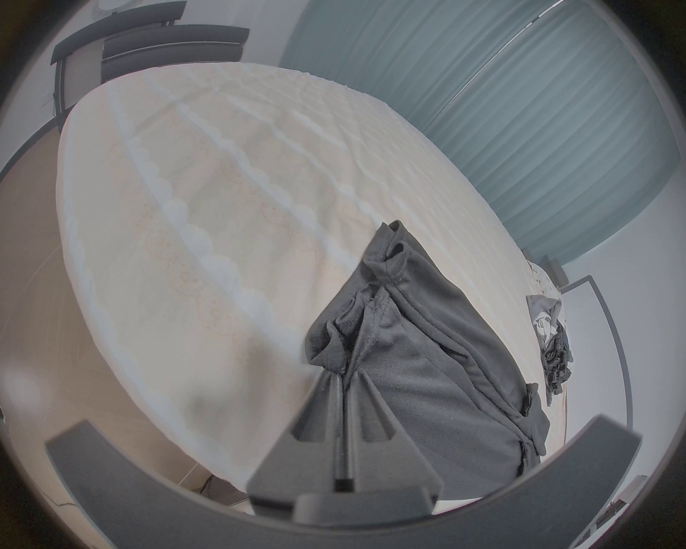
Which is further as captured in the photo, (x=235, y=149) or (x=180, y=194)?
(x=235, y=149)

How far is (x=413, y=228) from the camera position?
233 mm

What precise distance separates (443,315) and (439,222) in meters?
0.194

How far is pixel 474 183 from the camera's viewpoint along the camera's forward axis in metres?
1.216

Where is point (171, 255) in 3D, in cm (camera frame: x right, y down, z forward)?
(-9.9, -1.1, 8.5)

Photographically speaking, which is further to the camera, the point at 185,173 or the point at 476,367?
the point at 476,367

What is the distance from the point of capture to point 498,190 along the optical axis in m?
1.141

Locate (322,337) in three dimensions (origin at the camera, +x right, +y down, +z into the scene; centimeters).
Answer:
(-1.1, 3.8, 10.8)

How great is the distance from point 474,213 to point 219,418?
2.387 ft

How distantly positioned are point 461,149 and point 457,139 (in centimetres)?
8.0

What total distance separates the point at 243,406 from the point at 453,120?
179.1 cm

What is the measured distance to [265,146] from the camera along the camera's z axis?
0.166 m

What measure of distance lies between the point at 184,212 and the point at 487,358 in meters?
0.339

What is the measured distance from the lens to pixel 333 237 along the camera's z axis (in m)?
0.153

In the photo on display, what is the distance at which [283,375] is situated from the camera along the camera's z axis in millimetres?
91

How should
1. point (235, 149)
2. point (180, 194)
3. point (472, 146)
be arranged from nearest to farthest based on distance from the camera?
point (180, 194) → point (235, 149) → point (472, 146)

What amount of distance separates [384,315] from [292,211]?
0.363 feet

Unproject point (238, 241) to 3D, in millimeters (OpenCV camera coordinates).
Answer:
(-67, -22, 111)

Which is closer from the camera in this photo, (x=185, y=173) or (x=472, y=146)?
(x=185, y=173)

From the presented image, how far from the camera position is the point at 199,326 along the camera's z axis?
8.0 cm

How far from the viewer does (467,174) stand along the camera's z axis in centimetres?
120.7

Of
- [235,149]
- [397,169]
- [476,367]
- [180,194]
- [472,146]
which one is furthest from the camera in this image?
[472,146]

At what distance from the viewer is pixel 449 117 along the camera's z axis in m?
1.012
